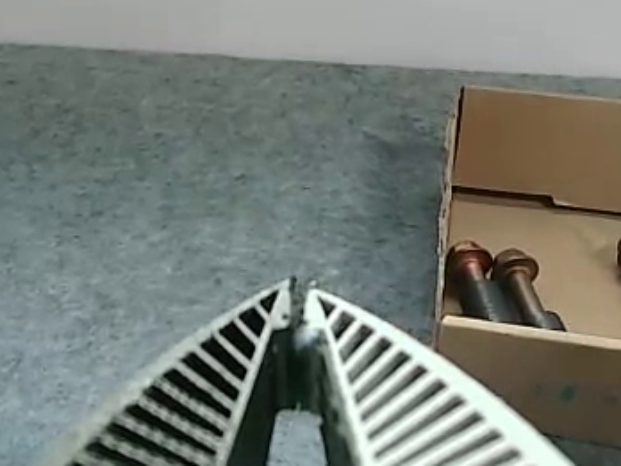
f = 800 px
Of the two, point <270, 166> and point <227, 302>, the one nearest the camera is point <227, 302>.
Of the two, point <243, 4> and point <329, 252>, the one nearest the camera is point <329, 252>.
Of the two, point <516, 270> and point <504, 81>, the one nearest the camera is point <516, 270>.
